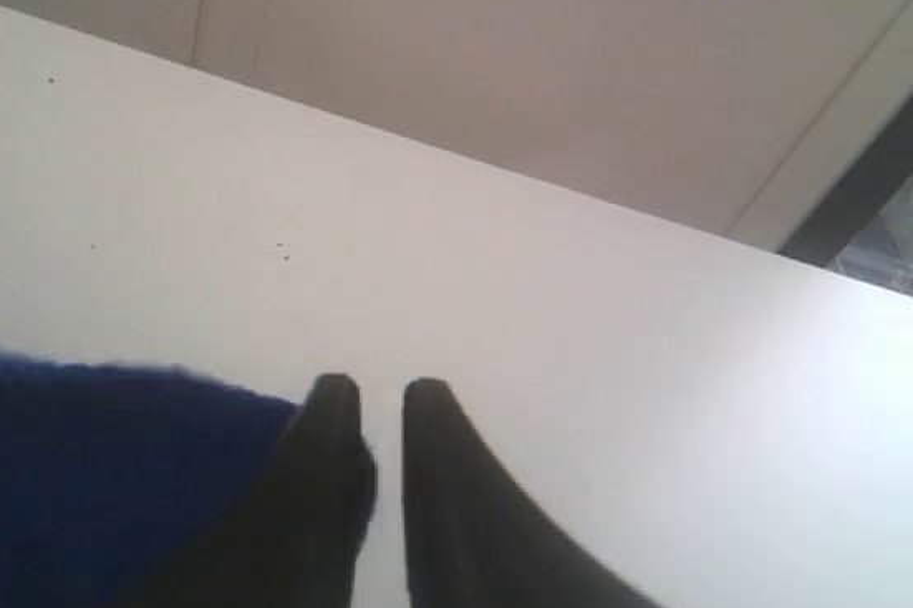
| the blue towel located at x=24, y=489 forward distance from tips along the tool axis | 7 cm |
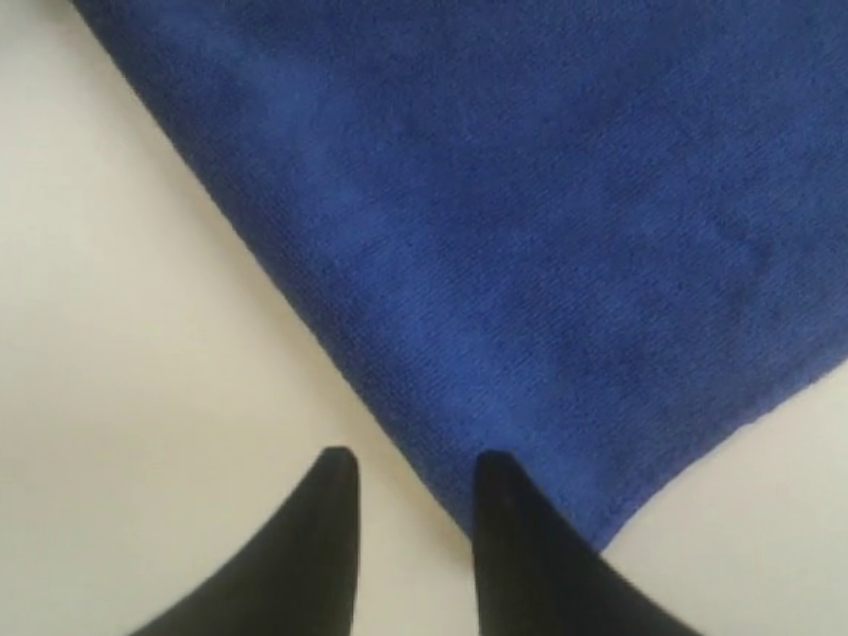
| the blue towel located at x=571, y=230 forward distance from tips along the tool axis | 5 cm |
